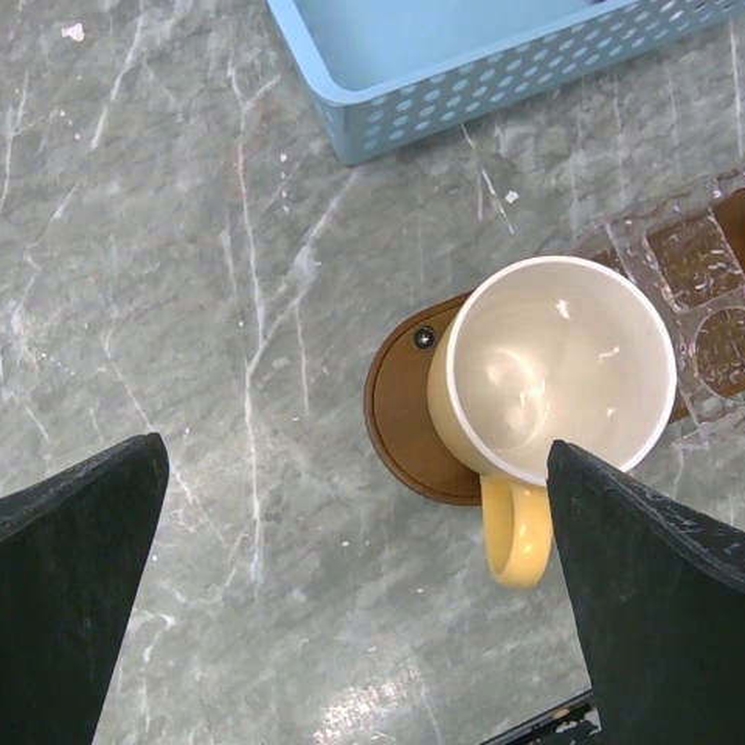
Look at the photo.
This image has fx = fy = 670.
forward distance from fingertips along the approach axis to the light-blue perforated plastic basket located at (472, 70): 22cm.
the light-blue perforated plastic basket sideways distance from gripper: Right: 5cm.
